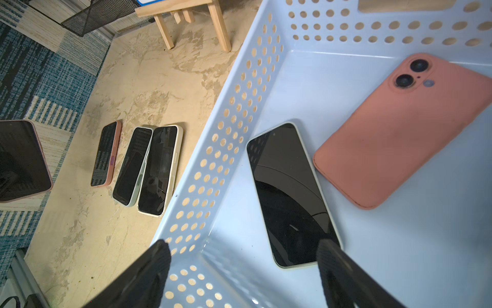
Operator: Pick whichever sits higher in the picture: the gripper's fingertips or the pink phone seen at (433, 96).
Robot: the pink phone seen at (433, 96)
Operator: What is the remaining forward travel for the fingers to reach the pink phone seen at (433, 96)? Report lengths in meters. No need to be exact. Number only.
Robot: 0.11
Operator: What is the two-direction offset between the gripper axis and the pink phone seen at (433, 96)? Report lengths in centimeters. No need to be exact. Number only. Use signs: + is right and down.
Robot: [+18, -6]
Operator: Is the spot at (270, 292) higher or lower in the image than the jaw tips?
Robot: lower
